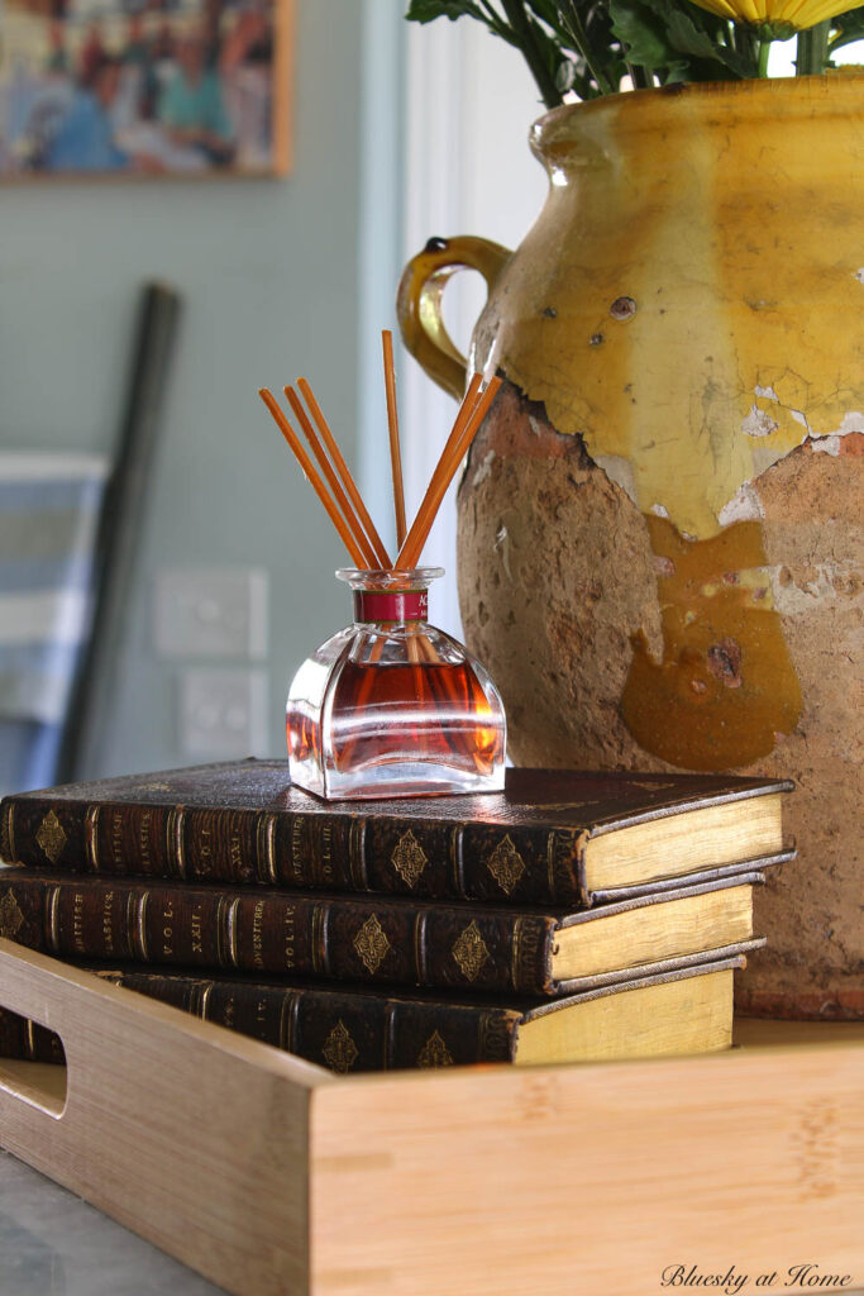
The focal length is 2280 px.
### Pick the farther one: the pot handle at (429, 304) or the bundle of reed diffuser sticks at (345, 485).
the pot handle

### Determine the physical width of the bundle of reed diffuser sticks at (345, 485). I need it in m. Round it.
0.10 m

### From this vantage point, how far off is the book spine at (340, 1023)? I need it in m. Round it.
0.79 m

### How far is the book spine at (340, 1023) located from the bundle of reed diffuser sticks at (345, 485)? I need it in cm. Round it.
22 cm

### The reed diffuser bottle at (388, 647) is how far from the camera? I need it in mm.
894 mm

